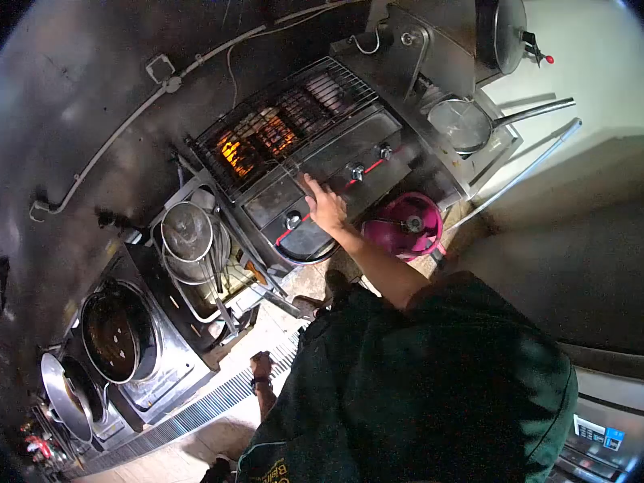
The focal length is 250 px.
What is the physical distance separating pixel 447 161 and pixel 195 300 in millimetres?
979

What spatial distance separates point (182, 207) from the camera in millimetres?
708

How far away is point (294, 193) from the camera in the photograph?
66.8cm

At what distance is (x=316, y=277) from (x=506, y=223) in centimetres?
130.1

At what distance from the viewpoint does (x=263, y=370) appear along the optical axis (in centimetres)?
59.4

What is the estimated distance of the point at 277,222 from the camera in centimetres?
68.3

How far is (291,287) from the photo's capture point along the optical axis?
141.8cm

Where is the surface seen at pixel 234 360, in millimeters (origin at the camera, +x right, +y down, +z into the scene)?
(-566, 764, 1392)

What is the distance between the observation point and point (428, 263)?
1.454 meters

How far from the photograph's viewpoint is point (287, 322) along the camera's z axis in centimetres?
140.7

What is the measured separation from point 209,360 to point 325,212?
641 mm

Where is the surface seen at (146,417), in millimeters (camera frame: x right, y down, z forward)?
(-701, 692, 598)

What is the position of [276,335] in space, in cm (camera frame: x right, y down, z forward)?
(-27.9, 56.8, 140.4)

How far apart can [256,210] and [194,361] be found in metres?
0.547

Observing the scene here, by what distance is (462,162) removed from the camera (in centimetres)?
75.1

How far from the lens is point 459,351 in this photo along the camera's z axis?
0.354 meters
